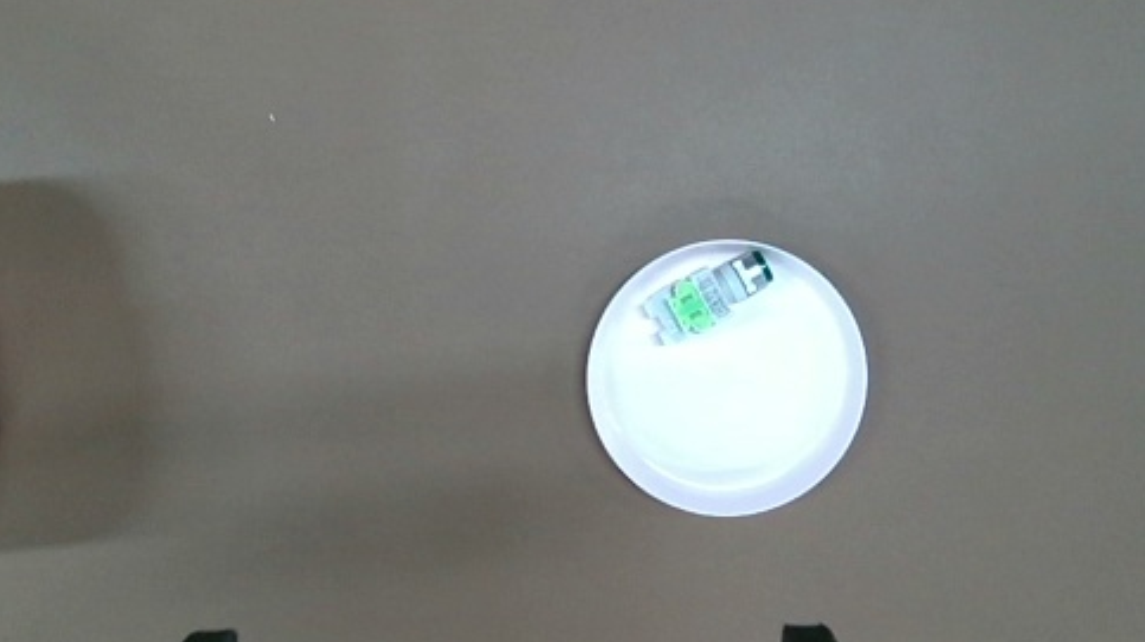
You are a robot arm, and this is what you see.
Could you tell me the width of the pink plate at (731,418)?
18.7 cm
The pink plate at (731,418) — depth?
62.2 cm
